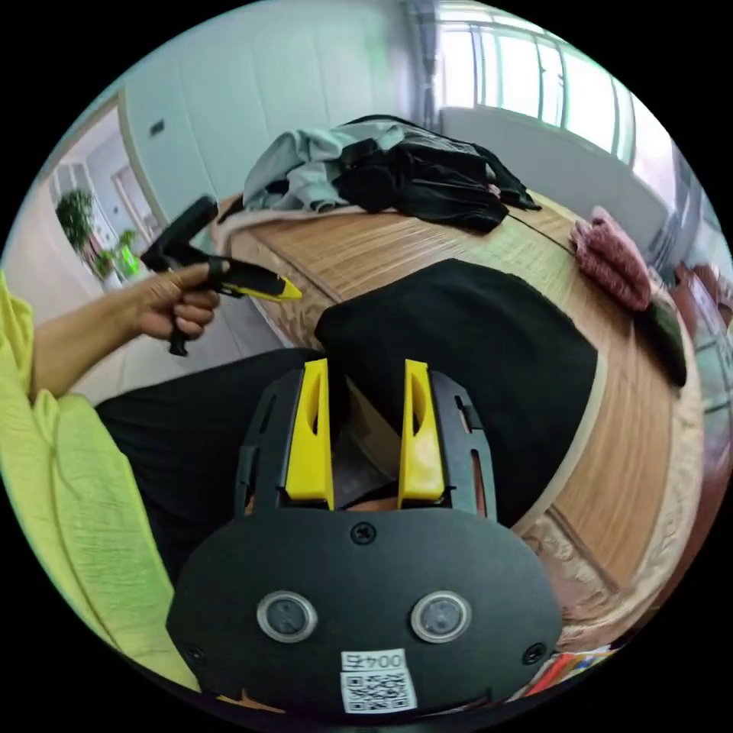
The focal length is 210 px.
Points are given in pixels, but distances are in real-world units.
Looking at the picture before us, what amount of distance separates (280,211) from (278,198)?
0.074m

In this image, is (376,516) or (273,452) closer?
(376,516)

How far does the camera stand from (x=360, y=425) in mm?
301

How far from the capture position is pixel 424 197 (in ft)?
1.481

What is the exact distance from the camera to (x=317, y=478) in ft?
0.206

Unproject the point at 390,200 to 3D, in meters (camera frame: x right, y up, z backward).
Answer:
(0.065, 0.465, -0.469)

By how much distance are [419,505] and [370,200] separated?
2.159 ft

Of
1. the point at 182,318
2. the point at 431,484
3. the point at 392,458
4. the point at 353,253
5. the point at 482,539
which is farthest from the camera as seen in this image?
the point at 353,253

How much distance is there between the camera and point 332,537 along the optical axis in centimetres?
4.3

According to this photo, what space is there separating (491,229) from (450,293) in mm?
377

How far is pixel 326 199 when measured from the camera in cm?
44.0

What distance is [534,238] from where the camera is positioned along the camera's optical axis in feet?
1.444

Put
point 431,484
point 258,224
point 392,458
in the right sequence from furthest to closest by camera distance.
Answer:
point 258,224 > point 392,458 > point 431,484

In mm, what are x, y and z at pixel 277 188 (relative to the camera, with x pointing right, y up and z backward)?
(-288, 591, -500)

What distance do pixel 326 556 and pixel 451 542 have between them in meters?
0.031

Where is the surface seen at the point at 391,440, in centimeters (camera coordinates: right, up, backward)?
(3.0, -8.4, -25.3)

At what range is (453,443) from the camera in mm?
72

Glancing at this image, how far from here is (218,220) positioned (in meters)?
0.596

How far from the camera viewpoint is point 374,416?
262 mm

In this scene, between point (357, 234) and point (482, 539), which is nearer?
point (482, 539)

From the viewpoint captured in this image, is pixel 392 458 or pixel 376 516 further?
pixel 392 458

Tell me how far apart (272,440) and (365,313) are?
0.214 meters

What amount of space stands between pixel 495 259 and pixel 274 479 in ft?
1.704
